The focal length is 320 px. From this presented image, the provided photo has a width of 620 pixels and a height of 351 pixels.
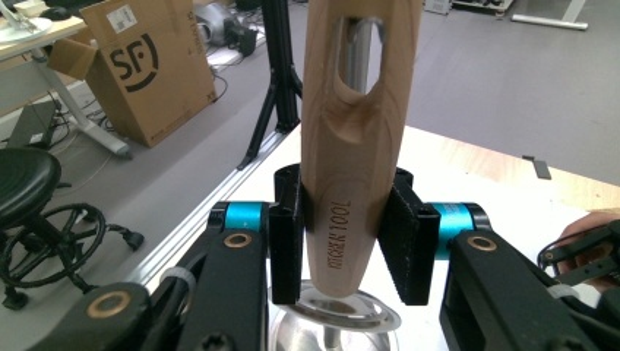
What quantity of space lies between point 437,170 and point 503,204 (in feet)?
0.37

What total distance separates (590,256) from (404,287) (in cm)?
27.7

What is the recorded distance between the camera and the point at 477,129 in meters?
1.58

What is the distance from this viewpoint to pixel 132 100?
141.7 cm

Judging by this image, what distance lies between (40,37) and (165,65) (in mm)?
492

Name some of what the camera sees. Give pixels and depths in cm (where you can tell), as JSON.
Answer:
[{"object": "pale wooden handle", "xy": [358, 146], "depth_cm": 8.1}, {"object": "round metal disc", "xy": [344, 310]}]

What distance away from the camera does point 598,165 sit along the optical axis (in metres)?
1.38

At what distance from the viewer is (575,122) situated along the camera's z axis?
158.3 cm

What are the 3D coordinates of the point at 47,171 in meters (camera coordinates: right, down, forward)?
(-0.754, -0.010, 0.903)

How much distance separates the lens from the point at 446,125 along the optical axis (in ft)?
5.28

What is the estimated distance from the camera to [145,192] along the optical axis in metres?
1.39

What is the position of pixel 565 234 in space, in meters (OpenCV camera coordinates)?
(0.225, 0.052, 0.277)

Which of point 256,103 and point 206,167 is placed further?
point 256,103

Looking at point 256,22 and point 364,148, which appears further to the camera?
point 256,22

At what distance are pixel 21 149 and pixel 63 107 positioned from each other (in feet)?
3.60

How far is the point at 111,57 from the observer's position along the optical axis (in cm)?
127.7

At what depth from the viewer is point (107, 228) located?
1122 millimetres
